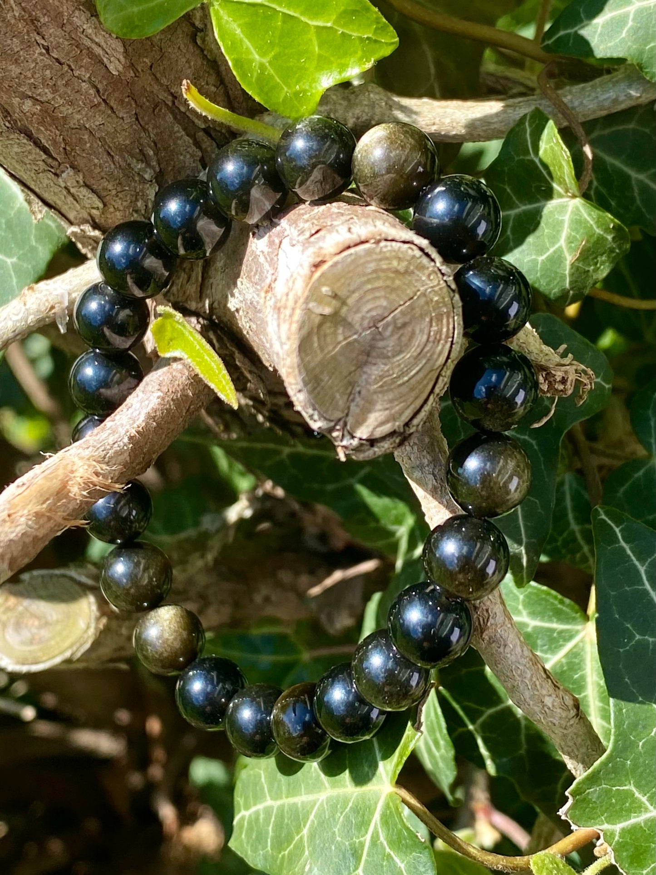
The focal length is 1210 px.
### Any idea how far the brown branch seen at (x=500, y=621) is from the thin twig seen at (x=569, y=119), in cm? Round it. Leave out the unit.
5

